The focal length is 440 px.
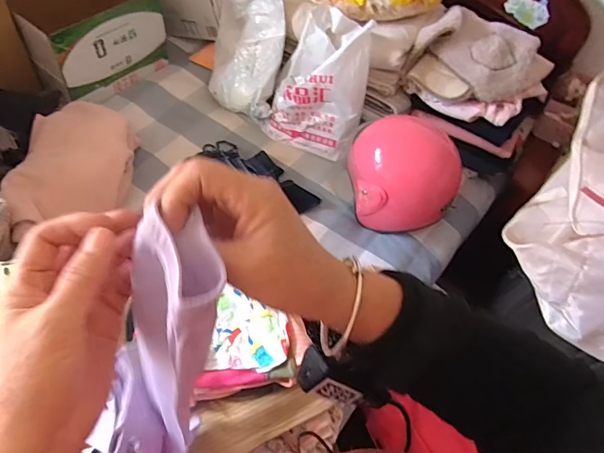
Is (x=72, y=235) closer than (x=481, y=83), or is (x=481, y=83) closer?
(x=72, y=235)

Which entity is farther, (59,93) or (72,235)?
(59,93)

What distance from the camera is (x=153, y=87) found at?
130.8cm

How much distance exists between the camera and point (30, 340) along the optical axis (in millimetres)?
216

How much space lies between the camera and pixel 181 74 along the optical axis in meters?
1.336

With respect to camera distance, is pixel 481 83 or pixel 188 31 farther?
pixel 188 31

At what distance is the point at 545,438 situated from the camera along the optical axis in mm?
338

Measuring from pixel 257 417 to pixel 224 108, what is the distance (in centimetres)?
87.4

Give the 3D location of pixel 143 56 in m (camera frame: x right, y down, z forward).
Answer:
(-0.474, -0.505, 1.265)

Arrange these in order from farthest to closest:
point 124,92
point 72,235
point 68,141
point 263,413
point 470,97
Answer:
point 124,92 > point 470,97 > point 68,141 > point 263,413 > point 72,235

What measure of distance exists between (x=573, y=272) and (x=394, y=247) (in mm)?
364

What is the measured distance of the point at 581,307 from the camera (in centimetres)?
79.6

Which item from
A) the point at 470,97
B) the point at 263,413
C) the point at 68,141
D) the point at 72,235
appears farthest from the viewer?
the point at 470,97

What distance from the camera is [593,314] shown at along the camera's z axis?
2.599ft

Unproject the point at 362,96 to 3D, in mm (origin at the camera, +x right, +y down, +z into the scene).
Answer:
(151, -330, 1133)

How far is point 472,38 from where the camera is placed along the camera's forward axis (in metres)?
1.148

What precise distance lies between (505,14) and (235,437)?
49.78 inches

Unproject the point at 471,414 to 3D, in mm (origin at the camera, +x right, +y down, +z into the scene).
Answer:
(126, 141, 345)

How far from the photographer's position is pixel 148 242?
0.797 feet

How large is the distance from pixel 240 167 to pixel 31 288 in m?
0.880

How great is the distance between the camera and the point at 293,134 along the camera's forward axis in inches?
47.47

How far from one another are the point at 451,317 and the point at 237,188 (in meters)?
0.175

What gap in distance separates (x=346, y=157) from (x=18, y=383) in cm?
95.4
